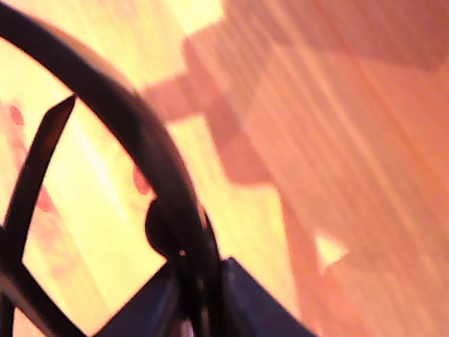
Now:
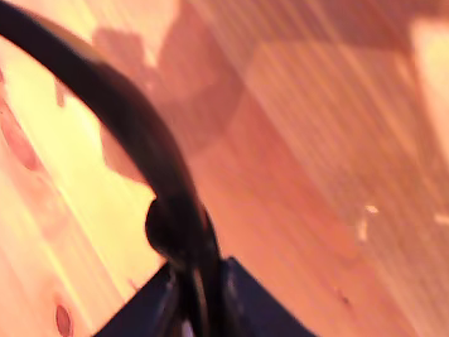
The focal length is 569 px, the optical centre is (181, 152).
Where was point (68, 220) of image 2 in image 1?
[77, 262]
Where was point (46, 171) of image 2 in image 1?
[57, 211]
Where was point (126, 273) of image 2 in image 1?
hidden
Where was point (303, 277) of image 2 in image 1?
hidden
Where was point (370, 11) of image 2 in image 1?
[379, 101]
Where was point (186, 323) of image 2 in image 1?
moved
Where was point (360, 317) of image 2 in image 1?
out of view
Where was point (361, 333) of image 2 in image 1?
out of view
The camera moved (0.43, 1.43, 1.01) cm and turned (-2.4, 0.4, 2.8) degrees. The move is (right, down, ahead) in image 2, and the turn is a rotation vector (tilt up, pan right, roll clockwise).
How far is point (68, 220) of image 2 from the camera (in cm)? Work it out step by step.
In image 1: (77, 262)
Lens distortion: small
With the camera's turn undone = (77, 262) rotated by (2.4, -0.4, -2.8) degrees = (79, 243)
Disparity in y = 243 - 220 = 23 px
Pixels from centre = 243 - 152 = 91 px
Depth = (focal length · move down - pixels from centre · move ahead) / disparity = (569 · 1.43 - 91 · 1.01) / 23 = (813.67 - 91.91) / 23 = 721.76 / 23 = 31.4 cm
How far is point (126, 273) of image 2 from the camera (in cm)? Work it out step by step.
In image 1: hidden, so can't triangulate
Depth ≈ 28.2 cm
